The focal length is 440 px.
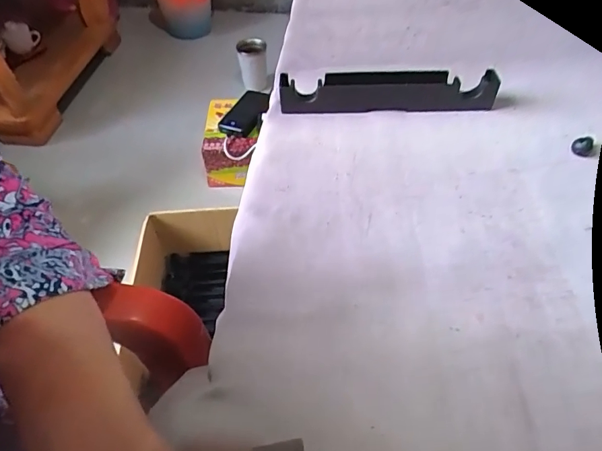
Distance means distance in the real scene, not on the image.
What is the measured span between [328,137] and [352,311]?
18.4 centimetres

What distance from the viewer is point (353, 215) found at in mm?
340

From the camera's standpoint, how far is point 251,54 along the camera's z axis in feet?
4.527

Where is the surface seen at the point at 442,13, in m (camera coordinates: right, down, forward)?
(0.175, -0.263, 0.553)

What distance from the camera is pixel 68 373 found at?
0.221m

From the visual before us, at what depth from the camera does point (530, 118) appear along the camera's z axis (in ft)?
1.362

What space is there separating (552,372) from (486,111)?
254 mm

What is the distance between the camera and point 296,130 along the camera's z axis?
0.415 m

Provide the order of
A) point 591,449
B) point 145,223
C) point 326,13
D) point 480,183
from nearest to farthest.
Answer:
point 591,449 → point 480,183 → point 326,13 → point 145,223

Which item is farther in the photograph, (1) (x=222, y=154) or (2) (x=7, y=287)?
(1) (x=222, y=154)

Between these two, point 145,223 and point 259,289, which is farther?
point 145,223

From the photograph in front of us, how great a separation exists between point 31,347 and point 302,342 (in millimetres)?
145

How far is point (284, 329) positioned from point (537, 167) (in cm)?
25.1

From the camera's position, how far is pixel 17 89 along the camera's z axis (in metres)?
1.083

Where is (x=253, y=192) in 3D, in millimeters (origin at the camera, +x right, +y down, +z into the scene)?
(-37, -26, 350)

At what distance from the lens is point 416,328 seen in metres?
0.276

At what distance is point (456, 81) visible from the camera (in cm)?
40.3

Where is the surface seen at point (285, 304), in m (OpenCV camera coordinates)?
(-0.010, 0.051, 0.286)

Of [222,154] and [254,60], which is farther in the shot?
[254,60]

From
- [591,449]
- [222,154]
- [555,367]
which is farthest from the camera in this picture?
[222,154]

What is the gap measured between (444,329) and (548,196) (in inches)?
6.09

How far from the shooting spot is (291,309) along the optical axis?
0.931 feet

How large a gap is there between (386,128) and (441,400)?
0.254 meters
